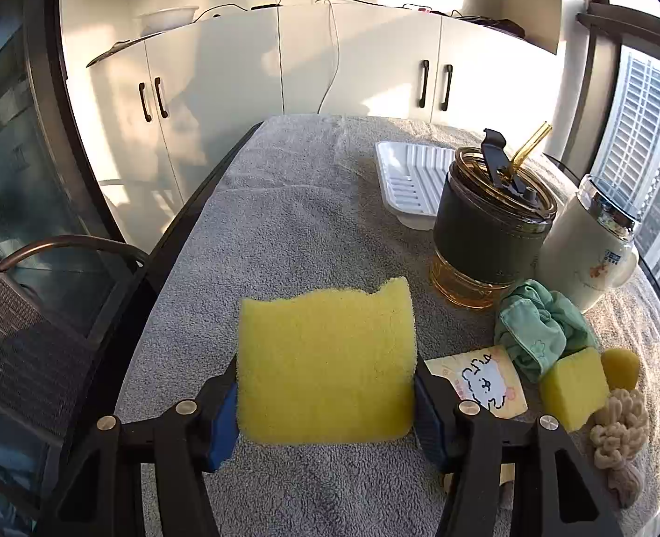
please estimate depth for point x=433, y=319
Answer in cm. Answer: 21.7 cm
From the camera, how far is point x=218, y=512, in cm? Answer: 11.6 cm
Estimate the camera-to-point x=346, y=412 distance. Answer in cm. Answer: 8.7 cm
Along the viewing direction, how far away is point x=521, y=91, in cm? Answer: 54.5 cm
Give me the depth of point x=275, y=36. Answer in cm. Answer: 51.8 cm
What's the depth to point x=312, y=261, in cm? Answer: 26.1 cm
